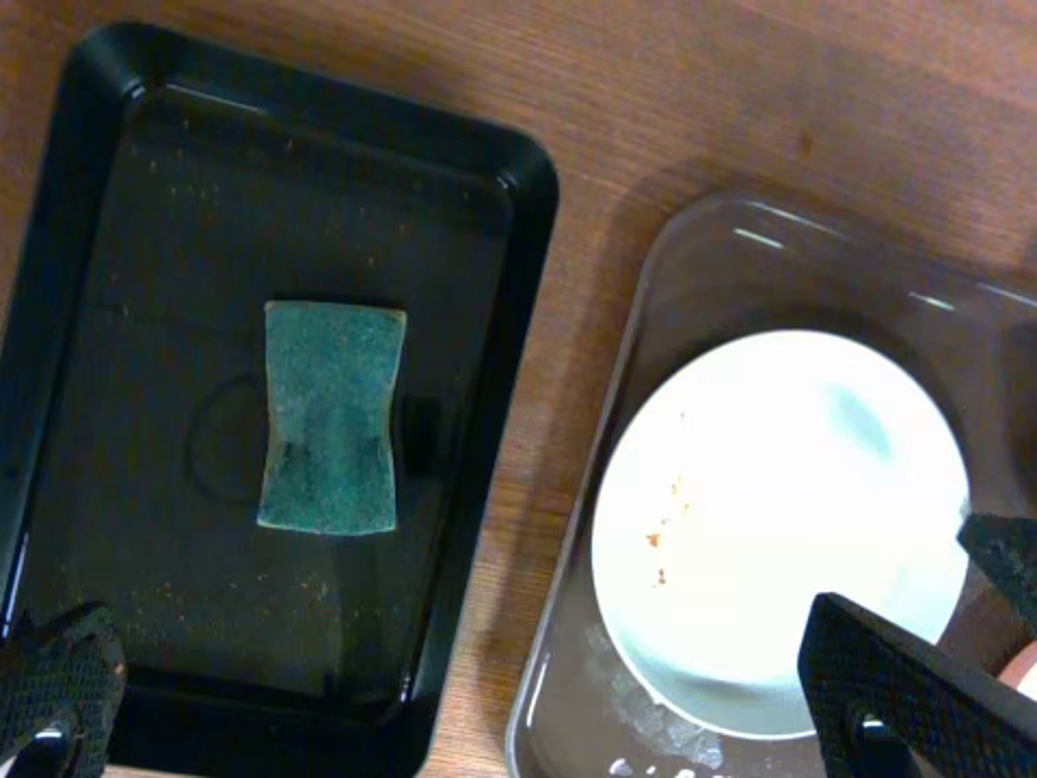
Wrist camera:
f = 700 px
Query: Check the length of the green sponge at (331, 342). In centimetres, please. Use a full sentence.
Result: The true length of the green sponge at (331, 342), not its pixel size, is 9.0 cm.
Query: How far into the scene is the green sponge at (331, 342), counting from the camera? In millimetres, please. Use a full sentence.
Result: In this image, the depth of the green sponge at (331, 342) is roughly 277 mm.
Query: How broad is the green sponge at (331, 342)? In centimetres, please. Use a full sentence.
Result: Side to side, the width of the green sponge at (331, 342) is about 4.6 cm.
